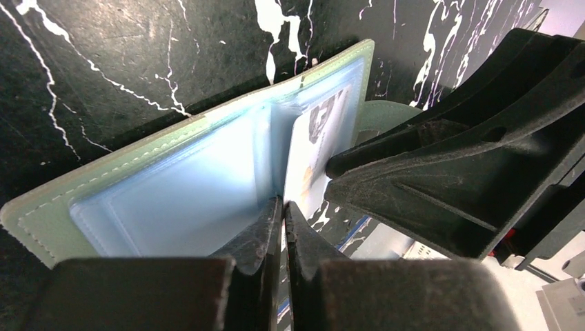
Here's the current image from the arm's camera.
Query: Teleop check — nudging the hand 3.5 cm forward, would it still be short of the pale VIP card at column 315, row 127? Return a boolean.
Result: false
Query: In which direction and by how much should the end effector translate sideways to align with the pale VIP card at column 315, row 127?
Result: right 1.6 cm
